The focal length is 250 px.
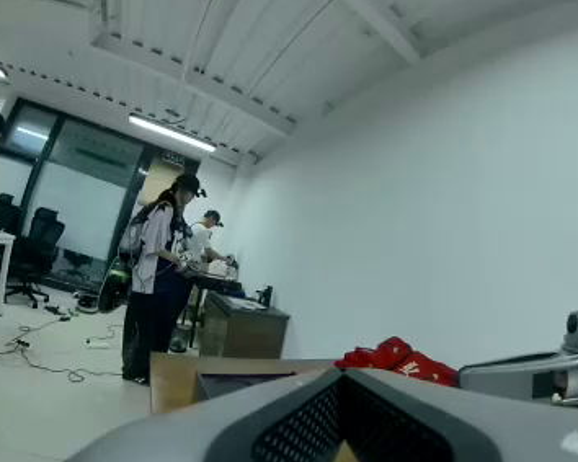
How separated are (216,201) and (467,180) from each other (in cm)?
367.2

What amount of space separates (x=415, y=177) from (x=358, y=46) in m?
1.301

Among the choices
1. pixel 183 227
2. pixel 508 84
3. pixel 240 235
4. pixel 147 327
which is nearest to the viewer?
pixel 508 84

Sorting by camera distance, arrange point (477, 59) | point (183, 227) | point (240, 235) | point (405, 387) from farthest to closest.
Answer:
point (240, 235) > point (183, 227) > point (477, 59) > point (405, 387)

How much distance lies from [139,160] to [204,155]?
104.9cm

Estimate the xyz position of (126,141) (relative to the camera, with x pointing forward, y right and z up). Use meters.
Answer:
(3.650, -2.627, 1.453)

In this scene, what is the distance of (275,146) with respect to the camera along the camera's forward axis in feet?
11.515

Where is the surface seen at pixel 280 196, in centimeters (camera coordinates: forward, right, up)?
(269.0, -10.0, 37.3)

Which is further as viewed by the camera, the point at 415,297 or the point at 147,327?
the point at 147,327

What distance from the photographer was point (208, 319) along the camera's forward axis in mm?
2129

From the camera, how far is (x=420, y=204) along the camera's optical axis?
45.57 inches

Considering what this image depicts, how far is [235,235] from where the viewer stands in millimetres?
3625

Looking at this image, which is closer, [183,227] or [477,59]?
[477,59]

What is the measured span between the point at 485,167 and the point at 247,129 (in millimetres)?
3109

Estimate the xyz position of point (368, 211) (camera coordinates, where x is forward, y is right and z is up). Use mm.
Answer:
(1478, 488, 128)

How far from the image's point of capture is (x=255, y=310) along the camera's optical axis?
1764mm

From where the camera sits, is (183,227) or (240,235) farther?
(240,235)

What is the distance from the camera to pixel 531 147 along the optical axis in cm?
72.3

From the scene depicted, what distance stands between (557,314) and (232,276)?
3161 millimetres

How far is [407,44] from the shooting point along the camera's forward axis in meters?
1.347

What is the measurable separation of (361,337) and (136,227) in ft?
5.481

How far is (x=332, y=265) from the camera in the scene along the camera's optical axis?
162.0 cm

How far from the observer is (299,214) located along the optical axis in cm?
221.1
